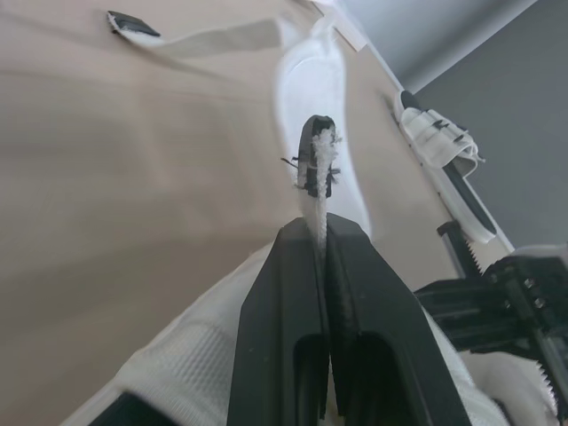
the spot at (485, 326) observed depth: 17 centimeters.
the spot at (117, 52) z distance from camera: 17 centimeters.
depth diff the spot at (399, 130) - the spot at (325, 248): 47 centimeters.
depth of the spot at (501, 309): 17 centimeters.
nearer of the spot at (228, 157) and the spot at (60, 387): The spot at (60, 387).
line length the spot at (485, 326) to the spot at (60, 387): 17 centimeters.
